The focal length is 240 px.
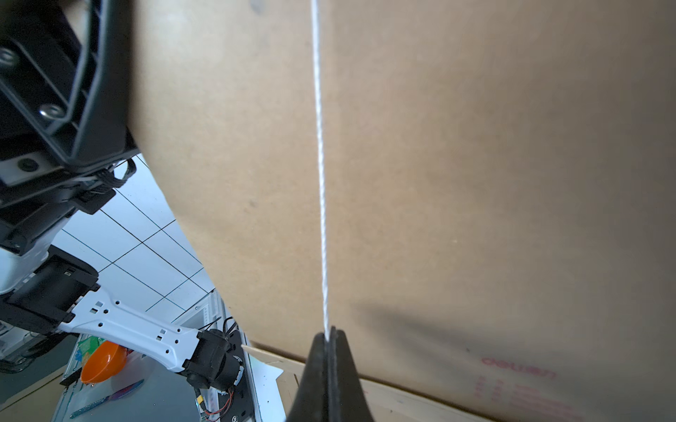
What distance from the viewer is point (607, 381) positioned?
8.6 cm

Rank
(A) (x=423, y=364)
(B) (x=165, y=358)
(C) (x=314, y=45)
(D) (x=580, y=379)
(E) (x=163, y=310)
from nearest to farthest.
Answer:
(C) (x=314, y=45) < (D) (x=580, y=379) < (A) (x=423, y=364) < (B) (x=165, y=358) < (E) (x=163, y=310)

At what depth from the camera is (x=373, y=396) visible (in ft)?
0.537

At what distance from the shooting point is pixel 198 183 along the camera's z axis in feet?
0.359

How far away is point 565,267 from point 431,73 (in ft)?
0.211

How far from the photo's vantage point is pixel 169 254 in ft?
2.179

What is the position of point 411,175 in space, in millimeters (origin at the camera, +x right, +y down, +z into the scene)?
(25, -10, 71)

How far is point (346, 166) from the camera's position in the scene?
0.255 feet

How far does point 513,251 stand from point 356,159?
0.054 meters

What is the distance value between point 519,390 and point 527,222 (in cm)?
9.1

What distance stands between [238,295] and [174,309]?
0.765 metres

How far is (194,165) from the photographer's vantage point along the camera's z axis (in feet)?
0.341

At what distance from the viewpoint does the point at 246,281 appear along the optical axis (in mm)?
142

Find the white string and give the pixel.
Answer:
(321,183)

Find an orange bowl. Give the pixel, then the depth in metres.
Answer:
(102,361), 0.669 metres

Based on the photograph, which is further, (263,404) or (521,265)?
(263,404)

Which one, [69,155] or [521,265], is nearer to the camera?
[521,265]

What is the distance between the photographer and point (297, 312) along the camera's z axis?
13.9 centimetres

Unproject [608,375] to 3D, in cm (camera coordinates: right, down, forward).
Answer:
(10.0, 5.4, 8.4)
